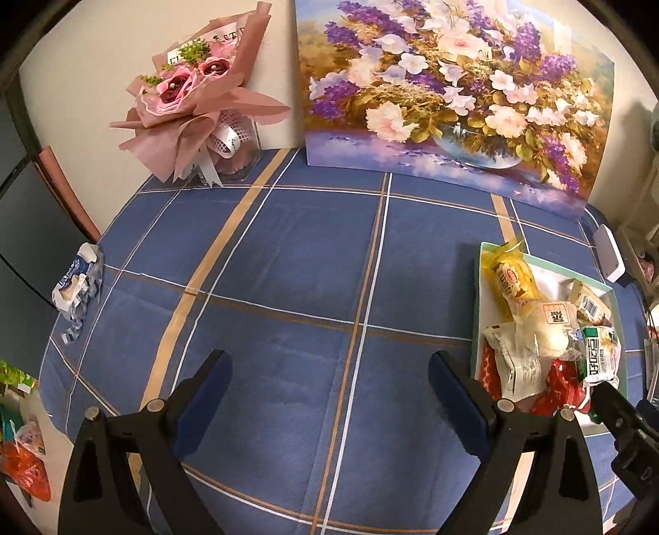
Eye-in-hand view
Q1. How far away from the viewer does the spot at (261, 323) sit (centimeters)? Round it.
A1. approx. 28 cm

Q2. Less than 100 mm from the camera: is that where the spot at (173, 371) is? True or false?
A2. false

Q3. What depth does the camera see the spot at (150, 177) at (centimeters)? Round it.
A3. approx. 55 cm

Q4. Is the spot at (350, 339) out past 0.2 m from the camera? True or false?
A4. true

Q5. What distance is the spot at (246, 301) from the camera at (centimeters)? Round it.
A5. approx. 30 cm

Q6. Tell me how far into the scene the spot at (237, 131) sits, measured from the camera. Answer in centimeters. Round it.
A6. approx. 33 cm

